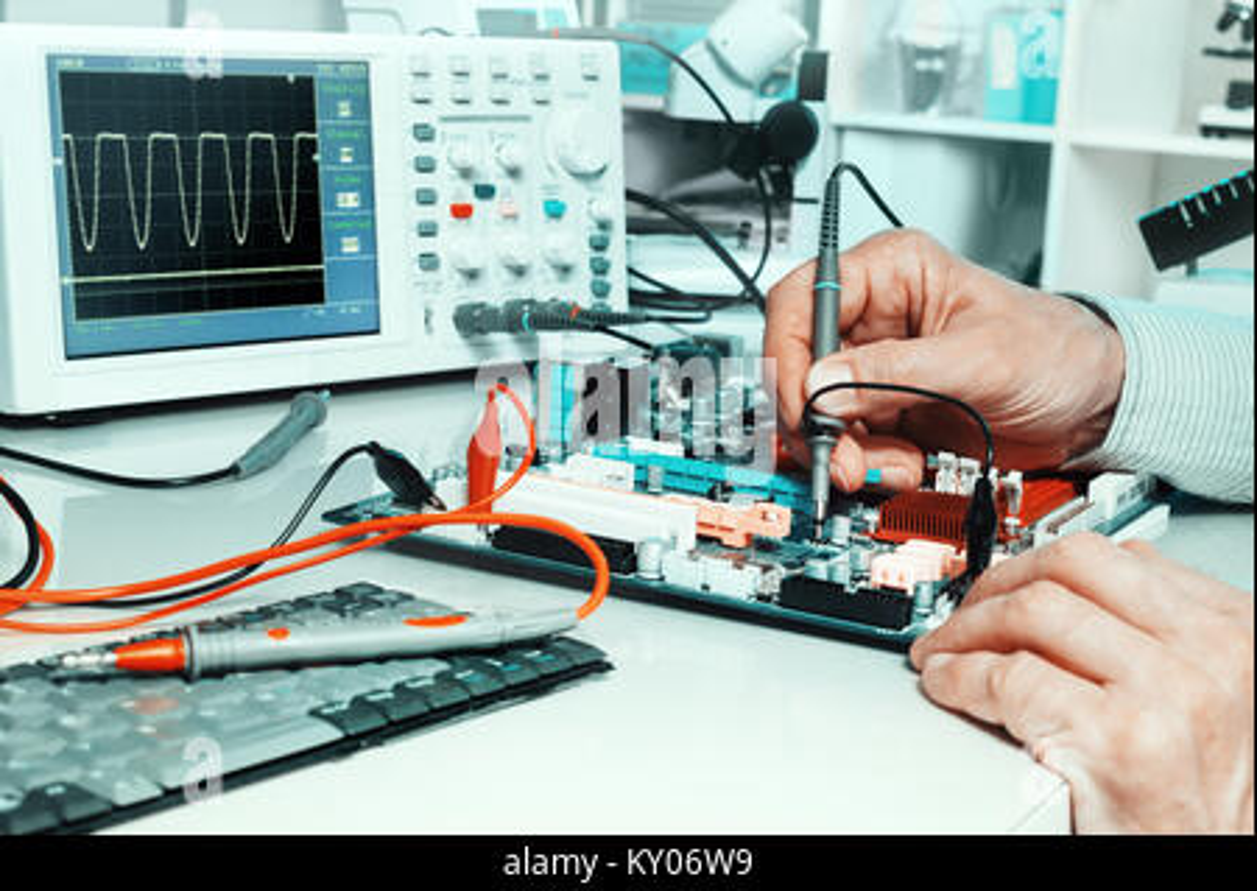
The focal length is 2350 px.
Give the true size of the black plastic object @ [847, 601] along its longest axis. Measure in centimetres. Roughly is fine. 4 cm
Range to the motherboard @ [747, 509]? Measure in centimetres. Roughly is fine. 83 cm
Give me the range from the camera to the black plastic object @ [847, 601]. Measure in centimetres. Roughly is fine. 78 cm
